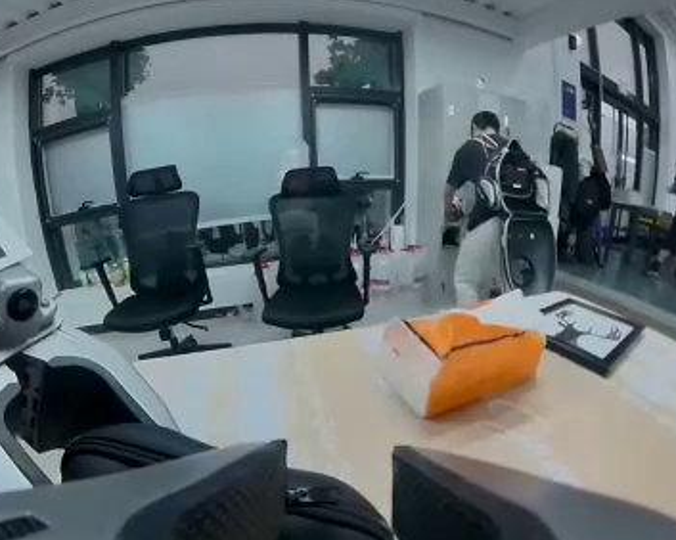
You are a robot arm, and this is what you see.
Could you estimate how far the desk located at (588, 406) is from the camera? 8.3 in.
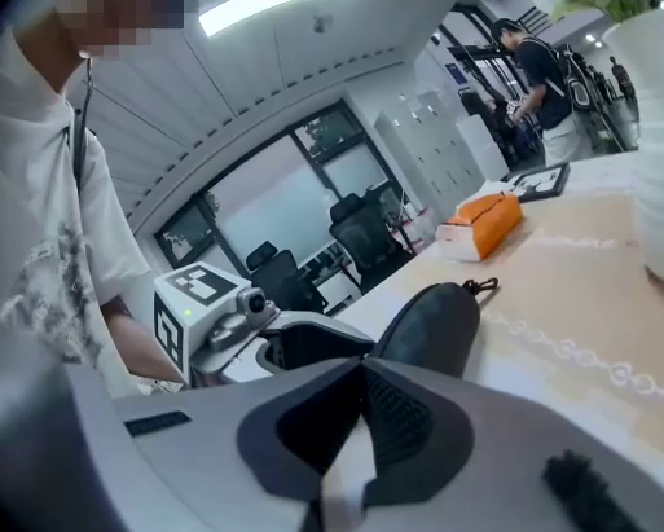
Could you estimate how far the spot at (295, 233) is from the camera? 108.2 in.
